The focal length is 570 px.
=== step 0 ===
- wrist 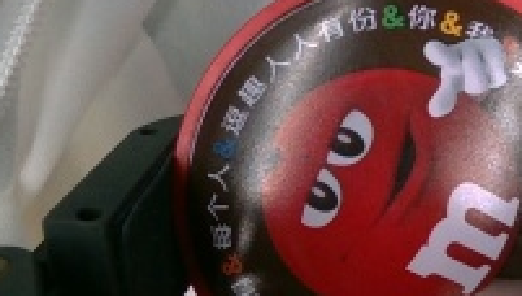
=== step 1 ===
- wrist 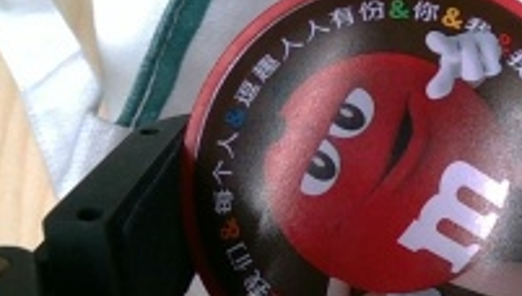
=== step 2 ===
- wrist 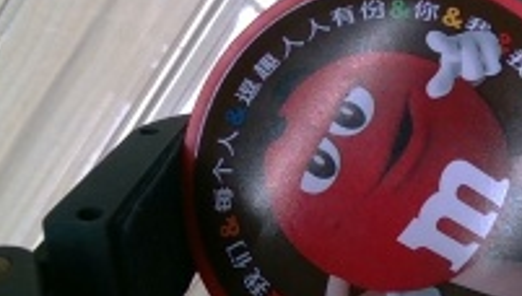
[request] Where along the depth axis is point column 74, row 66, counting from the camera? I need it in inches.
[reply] I'd estimate 8.6 inches.
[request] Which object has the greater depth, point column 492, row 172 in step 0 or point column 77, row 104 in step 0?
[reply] Point column 77, row 104 in step 0, by depth.
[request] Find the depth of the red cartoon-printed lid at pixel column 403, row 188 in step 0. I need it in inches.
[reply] Depth: 2.7 inches.
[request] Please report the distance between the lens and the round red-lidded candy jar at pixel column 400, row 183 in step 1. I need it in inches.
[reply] The depth is 2.9 inches.
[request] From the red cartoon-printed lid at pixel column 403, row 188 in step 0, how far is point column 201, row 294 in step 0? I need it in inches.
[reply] Close to 1.2 inches.
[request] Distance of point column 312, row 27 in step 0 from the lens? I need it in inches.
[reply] 2.8 inches from the camera.
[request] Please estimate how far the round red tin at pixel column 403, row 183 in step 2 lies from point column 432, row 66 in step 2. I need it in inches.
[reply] They're about 0.6 inches apart.
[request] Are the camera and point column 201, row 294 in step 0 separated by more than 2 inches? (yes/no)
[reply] yes
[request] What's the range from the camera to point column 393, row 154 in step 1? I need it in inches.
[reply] About 2.9 inches.
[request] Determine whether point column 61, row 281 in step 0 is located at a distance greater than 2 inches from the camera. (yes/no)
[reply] yes
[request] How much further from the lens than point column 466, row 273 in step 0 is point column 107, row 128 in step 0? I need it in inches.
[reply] The gap is 2.6 inches.
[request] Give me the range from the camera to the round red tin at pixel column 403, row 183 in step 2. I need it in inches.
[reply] Somewhere near 3.0 inches.
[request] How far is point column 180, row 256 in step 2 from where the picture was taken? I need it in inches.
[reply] I'd say 3.4 inches.
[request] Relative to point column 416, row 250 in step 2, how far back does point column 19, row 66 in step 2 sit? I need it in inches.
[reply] 5.9 inches, approximately.
